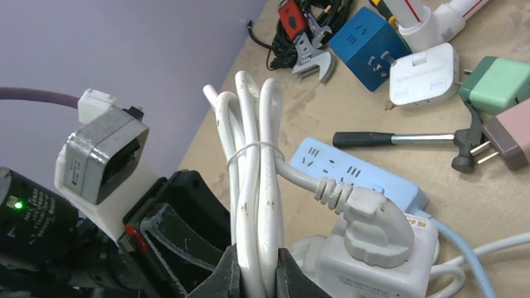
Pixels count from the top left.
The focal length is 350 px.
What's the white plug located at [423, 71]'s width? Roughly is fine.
About 7 cm.
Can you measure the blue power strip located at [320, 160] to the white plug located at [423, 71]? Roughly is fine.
About 14 cm.
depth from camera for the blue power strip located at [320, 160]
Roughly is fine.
About 40 cm.
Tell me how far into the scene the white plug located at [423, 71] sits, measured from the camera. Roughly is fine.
About 35 cm.
